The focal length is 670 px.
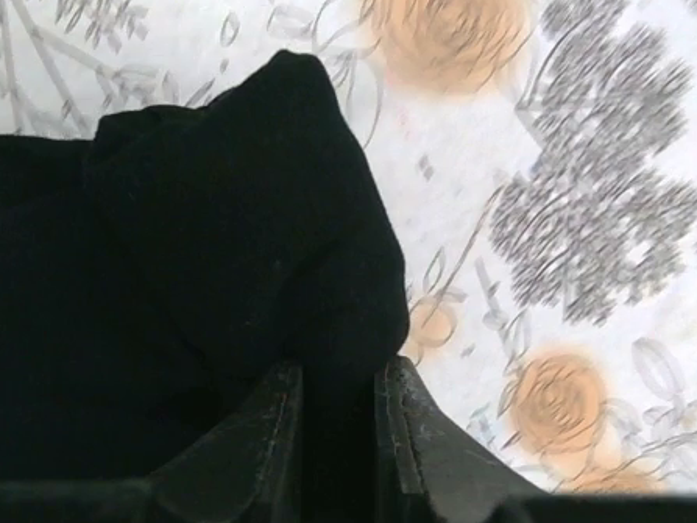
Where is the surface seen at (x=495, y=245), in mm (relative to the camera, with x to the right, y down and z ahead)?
(38, -4, 173)

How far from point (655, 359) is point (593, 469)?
1.36 inches

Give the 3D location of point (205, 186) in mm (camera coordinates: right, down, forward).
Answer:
(-28, -14, 132)

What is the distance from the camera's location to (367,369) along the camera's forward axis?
133 millimetres

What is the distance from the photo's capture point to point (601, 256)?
17.8cm

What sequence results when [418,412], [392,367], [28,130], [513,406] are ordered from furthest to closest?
[513,406]
[28,130]
[392,367]
[418,412]

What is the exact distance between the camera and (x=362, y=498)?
5.07 inches

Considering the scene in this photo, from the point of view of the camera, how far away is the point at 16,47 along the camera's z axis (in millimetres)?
155

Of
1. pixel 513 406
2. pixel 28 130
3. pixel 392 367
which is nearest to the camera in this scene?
pixel 392 367

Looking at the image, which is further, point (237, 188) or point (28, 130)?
point (28, 130)

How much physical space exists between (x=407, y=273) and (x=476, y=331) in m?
0.024

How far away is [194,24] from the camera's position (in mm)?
160

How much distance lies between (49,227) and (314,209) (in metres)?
0.057

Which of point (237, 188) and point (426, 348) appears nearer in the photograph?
point (237, 188)

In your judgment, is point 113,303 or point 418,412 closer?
point 418,412

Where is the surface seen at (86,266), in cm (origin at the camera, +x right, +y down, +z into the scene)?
(-5.5, 0.1, 14.1)

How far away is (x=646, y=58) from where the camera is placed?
6.92 inches

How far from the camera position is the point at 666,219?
0.589ft

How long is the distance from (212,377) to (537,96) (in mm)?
107

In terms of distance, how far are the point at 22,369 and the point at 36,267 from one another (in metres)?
0.021

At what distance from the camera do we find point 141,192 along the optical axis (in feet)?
0.431

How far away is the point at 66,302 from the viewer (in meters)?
0.140
